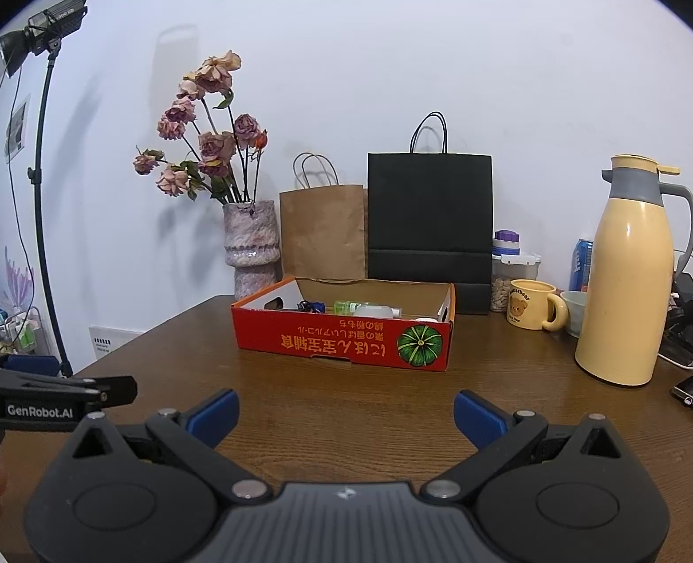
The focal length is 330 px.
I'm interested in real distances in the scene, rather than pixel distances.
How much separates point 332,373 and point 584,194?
0.727 metres

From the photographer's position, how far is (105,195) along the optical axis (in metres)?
0.927

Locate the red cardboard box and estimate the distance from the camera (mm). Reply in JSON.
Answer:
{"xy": [347, 344], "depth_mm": 442}

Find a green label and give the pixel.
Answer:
[349, 307]

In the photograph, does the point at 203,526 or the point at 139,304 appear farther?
the point at 139,304

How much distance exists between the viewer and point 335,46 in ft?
2.239

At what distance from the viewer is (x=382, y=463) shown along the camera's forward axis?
0.253m

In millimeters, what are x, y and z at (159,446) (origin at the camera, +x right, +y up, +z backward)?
(-49, -41, -68)

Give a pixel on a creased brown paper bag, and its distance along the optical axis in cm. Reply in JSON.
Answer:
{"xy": [322, 231], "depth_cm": 73.1}

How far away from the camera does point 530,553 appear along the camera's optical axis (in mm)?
31

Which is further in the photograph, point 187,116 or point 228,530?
point 187,116

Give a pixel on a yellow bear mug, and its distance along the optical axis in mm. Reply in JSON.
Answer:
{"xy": [530, 305], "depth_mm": 537}

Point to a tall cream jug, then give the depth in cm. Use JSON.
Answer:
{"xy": [627, 277], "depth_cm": 30.9}

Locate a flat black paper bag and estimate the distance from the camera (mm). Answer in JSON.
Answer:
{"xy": [430, 224], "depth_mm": 634}

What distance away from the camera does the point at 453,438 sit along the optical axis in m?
0.279

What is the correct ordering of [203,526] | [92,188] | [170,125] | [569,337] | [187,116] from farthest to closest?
[92,188] → [170,125] → [187,116] → [569,337] → [203,526]

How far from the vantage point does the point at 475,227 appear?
0.611 metres

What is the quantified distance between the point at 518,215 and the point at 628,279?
0.413m

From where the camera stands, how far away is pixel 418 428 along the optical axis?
0.986 ft

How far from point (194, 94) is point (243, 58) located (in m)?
0.273

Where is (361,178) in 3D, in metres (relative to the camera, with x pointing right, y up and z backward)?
(0.035, 0.244, -0.752)

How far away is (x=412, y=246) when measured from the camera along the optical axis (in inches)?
25.56

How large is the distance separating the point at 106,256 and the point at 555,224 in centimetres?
141.9
